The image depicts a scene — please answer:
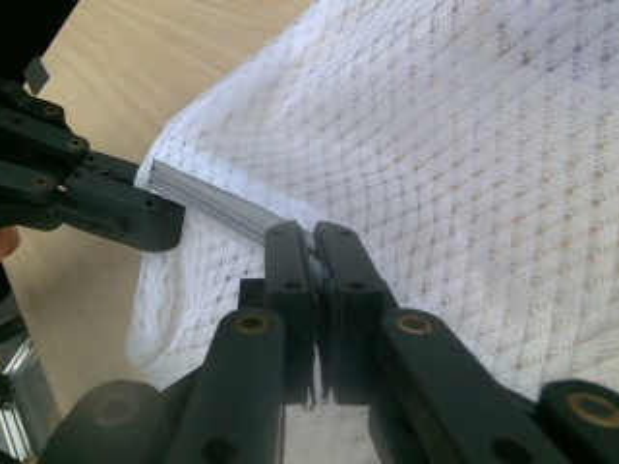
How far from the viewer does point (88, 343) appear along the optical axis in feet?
0.688

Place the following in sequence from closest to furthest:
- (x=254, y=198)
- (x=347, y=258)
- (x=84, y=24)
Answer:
(x=347, y=258) → (x=254, y=198) → (x=84, y=24)

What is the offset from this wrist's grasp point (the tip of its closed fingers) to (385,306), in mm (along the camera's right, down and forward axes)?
(15, 7, -36)

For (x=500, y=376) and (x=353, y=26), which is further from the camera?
(x=353, y=26)

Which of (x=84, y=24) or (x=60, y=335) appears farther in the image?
(x=84, y=24)

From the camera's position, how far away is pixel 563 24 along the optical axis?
0.440 feet

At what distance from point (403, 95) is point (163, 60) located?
0.165m

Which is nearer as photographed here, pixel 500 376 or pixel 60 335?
pixel 500 376

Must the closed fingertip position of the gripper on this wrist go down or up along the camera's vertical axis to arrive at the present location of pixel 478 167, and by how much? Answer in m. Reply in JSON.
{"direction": "up", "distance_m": 0.027}

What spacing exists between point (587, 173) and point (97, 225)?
0.514 ft

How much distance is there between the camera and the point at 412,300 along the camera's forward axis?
0.140 meters

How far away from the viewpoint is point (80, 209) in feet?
0.467

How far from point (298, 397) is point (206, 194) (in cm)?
8.2

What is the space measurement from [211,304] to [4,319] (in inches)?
63.23

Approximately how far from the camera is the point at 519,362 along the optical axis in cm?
12.2

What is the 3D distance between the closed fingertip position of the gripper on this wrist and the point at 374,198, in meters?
0.053

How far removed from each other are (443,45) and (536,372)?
10.8 centimetres

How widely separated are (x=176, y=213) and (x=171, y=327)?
0.046m

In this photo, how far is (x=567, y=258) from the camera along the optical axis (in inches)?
4.86

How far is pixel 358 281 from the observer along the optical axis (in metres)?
0.077

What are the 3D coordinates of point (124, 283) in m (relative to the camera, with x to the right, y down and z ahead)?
(-0.096, 0.027, 0.209)

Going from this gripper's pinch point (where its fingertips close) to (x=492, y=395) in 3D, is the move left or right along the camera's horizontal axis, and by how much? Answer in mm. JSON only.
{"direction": "right", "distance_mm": 24}

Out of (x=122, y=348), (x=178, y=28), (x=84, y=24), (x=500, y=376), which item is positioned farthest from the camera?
(x=84, y=24)

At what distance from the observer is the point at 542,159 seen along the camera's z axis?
0.436 feet

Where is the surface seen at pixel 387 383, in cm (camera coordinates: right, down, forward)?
(1.3, 2.5, 7.0)

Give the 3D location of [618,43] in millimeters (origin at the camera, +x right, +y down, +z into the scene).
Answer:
(87, -53, 127)

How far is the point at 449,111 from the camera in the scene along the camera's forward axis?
0.487 ft
